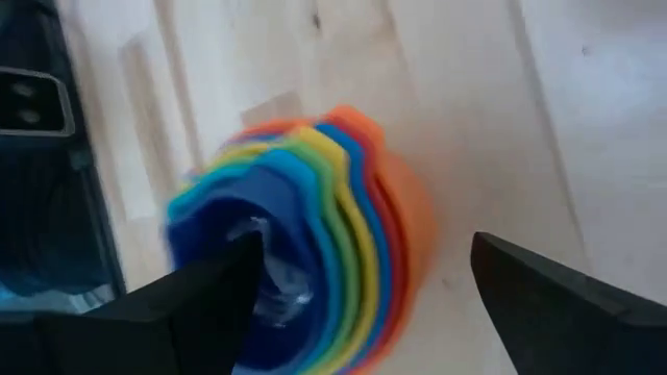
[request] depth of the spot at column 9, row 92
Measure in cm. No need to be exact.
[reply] Looks like 21 cm.
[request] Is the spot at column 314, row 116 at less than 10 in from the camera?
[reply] Yes
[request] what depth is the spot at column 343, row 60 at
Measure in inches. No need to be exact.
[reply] That's 6 in.
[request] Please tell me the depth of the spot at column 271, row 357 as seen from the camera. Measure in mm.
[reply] Somewhere near 95 mm.
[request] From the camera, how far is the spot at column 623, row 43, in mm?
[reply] The depth is 106 mm.
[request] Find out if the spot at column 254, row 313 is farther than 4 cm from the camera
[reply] Yes
